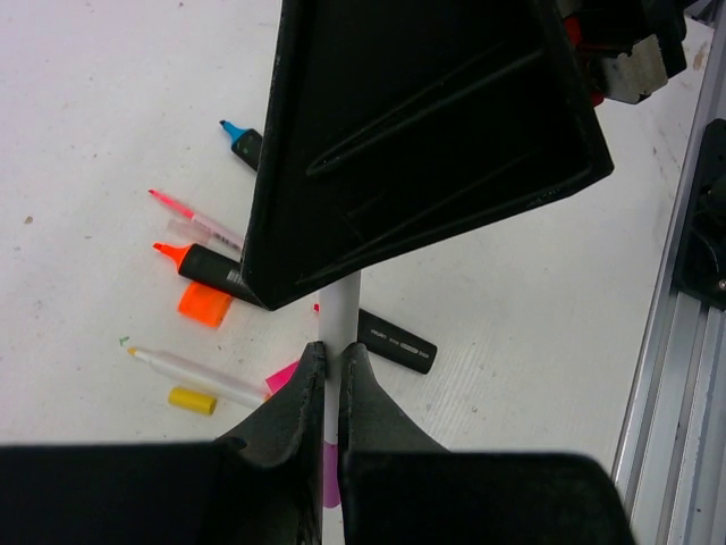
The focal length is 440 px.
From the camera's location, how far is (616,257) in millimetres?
395

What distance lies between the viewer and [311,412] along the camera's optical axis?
87 mm

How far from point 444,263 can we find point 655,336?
7.50 inches

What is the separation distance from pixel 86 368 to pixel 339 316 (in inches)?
10.49

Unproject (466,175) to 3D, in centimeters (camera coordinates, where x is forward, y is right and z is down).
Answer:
(8.7, 1.9, -2.0)

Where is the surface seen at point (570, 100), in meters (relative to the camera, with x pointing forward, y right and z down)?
(0.070, 0.032, -0.028)

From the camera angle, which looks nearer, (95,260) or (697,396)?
(95,260)

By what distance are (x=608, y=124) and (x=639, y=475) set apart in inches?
12.76

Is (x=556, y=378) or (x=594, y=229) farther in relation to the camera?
(x=594, y=229)

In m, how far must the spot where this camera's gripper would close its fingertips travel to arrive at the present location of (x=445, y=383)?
0.212

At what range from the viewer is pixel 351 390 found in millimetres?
98

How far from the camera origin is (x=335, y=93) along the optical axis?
82mm

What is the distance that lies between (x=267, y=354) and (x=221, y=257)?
0.269 ft

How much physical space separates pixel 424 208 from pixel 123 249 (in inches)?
12.68

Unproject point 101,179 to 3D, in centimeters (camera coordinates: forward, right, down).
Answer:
(35.7, -21.9, -7.8)

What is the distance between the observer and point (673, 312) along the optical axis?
15.01 inches

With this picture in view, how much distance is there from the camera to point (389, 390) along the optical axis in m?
0.334

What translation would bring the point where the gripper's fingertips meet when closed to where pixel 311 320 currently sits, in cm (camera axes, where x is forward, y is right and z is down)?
(19.5, -3.7, 1.0)

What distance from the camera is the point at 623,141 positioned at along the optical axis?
1.432ft

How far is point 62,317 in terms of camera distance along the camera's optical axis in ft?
1.051

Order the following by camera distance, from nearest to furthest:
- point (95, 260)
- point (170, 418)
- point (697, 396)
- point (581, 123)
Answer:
point (581, 123) → point (170, 418) → point (95, 260) → point (697, 396)

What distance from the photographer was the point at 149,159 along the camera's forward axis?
0.367 meters

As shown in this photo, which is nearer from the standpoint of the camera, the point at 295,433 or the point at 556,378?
the point at 295,433

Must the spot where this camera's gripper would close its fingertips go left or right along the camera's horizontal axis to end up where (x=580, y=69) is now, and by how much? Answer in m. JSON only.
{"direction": "right", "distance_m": 0.041}

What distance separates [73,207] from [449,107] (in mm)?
366

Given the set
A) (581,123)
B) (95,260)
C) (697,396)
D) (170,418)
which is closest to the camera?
(581,123)

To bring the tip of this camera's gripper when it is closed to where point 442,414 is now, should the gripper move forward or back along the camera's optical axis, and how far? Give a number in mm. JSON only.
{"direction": "forward", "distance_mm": 185}
